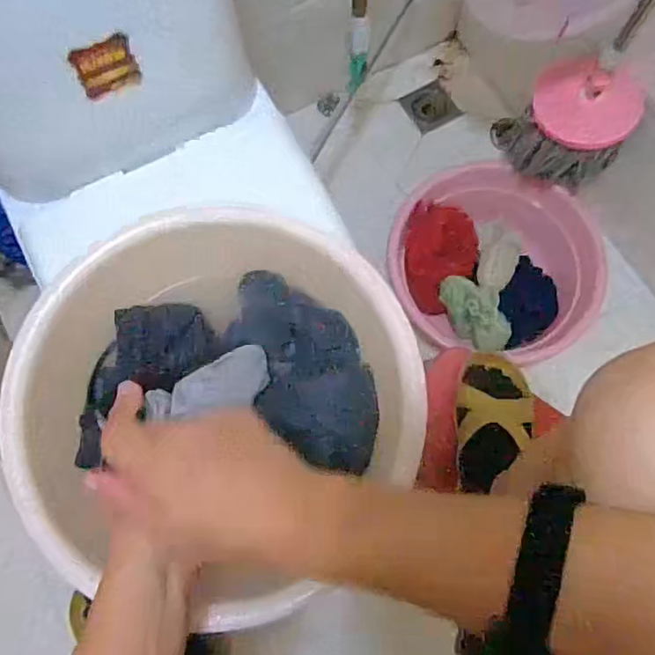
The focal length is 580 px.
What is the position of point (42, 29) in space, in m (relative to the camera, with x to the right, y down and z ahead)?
(-0.287, -0.300, 0.583)

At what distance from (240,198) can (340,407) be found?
0.379 m

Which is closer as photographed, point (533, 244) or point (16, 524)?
point (16, 524)

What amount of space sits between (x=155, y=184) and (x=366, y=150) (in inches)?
23.47

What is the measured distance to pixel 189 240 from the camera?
61.9 centimetres

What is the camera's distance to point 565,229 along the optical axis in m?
1.028

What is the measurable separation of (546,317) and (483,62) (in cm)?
56.6

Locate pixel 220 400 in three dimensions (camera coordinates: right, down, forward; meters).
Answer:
(-0.091, 0.062, 0.490)

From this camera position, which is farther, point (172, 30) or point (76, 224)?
point (76, 224)

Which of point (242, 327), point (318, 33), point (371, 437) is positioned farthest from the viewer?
point (318, 33)

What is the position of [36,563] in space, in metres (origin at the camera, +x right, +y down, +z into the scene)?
(-0.376, 0.304, 0.747)

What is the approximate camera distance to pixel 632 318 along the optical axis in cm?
104.7

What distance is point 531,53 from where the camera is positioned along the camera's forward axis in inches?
44.87

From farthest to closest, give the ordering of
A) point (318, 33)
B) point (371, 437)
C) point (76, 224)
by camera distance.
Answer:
point (318, 33)
point (76, 224)
point (371, 437)

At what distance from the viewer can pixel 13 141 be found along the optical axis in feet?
2.086

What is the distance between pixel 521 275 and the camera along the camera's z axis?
1.064m

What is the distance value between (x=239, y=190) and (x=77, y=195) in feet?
0.676

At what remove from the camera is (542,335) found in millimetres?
1062

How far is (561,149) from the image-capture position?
3.101ft

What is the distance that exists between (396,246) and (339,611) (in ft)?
2.050

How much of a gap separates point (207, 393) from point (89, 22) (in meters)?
0.426

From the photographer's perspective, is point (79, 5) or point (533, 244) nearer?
point (79, 5)

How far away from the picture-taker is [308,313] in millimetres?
575
